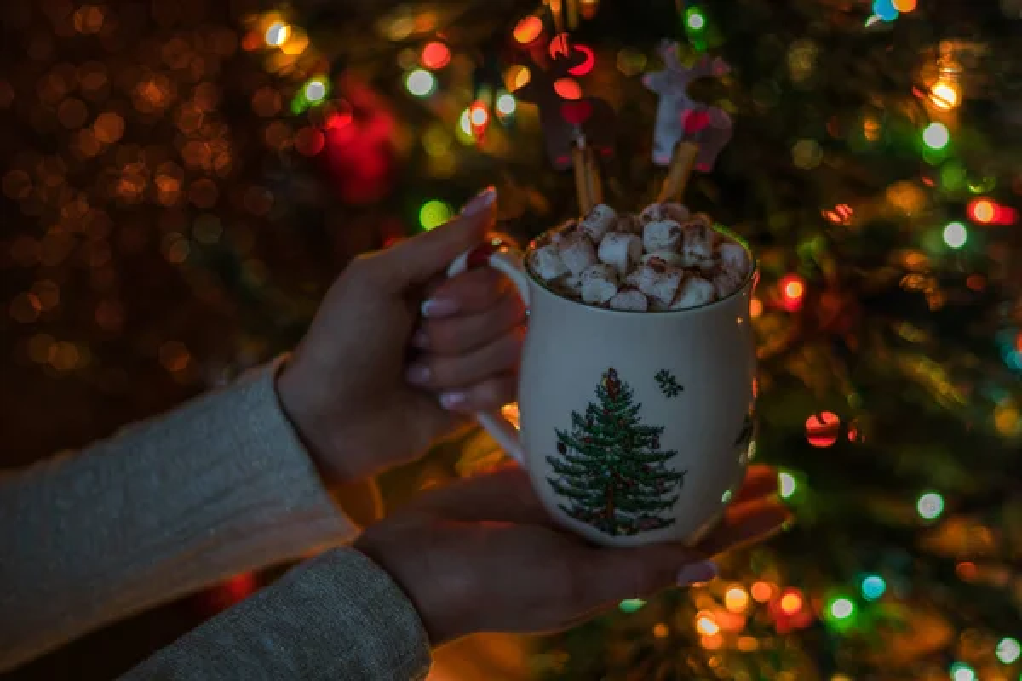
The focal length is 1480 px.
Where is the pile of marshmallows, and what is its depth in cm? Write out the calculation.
Pixel: (641, 259)
Edge pixels: (530, 257), (750, 263)
Span in pixels = √((750 - 530)² + (263 - 257)²) = 220 px
Real span ≈ 7.7 cm
Depth = focal length · real span / span in pixels = 1480 · 7.7 / 220 = 51.8 cm
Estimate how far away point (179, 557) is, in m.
0.638
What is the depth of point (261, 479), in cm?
62.4
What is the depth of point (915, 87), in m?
0.579
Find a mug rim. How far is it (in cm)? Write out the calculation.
Pixel: (648, 312)
Edge pixels: (530, 278), (758, 276)
Span in pixels = √((758 - 530)² + (278 - 276)²) = 228 px
Real span ≈ 8.1 cm
Depth = focal length · real span / span in pixels = 1480 · 8.1 / 228 = 52.6 cm
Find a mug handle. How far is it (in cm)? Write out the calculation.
Pixel: (520, 281)
Edge pixels: (493, 240), (520, 465)
Span in pixels = √((520 - 493)² + (465 - 240)²) = 227 px
Real span ≈ 9.0 cm
Depth = focal length · real span / span in pixels = 1480 · 9.0 / 227 = 58.7 cm
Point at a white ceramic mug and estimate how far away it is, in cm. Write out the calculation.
Pixel: (629, 407)
Edge pixels: (479, 247), (721, 516)
Span in pixels = √((721 - 479)² + (516 - 247)²) = 362 px
Real span ≈ 12.8 cm
Depth = focal length · real span / span in pixels = 1480 · 12.8 / 362 = 52.3 cm
